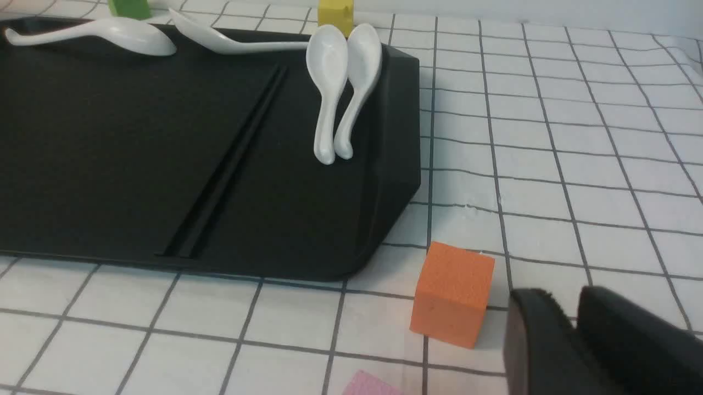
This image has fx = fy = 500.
I'd like the real length of the orange cube at x=451, y=299, please.
[a] 17.7 centimetres [b] 33.7 centimetres [c] 4.8 centimetres [d] 9.2 centimetres
[c] 4.8 centimetres
Planning a pinch grasp on the orange cube at x=451, y=299: how wide is it?
[a] 6.9 centimetres [b] 1.6 centimetres [c] 3.4 centimetres
[c] 3.4 centimetres
